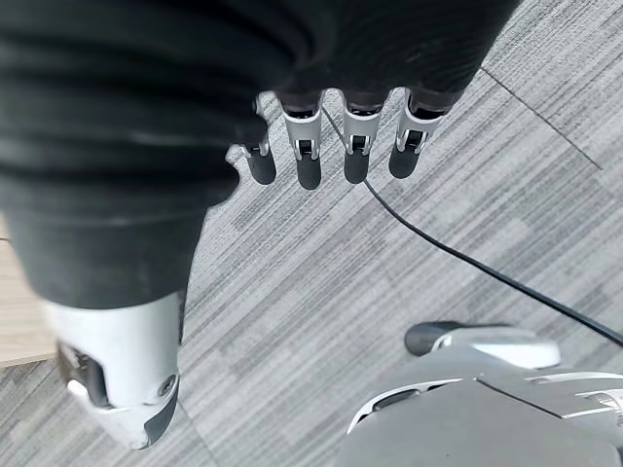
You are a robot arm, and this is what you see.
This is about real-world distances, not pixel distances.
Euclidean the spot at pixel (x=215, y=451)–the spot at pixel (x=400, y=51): 32.3 inches.
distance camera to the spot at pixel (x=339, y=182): 25.4 inches.
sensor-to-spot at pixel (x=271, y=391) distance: 26.0 inches.
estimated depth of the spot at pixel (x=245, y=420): 26.5 inches.
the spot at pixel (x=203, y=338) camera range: 28.0 inches.
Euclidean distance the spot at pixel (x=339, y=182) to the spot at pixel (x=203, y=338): 18.3 inches.
